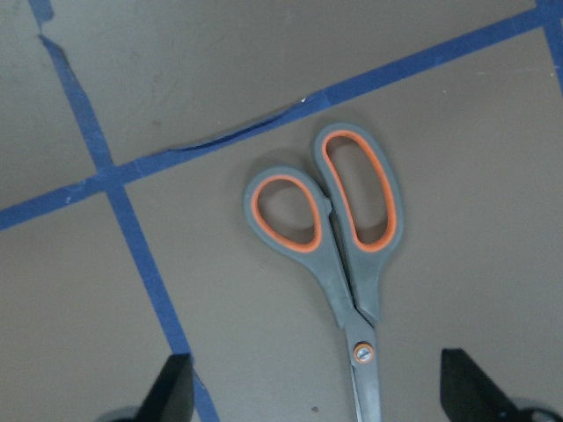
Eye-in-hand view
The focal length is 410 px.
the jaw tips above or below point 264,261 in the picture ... Below
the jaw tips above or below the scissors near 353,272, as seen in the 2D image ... Below
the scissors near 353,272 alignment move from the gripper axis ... Right: 2 centimetres / up: 2 centimetres
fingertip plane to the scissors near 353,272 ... 5 centimetres
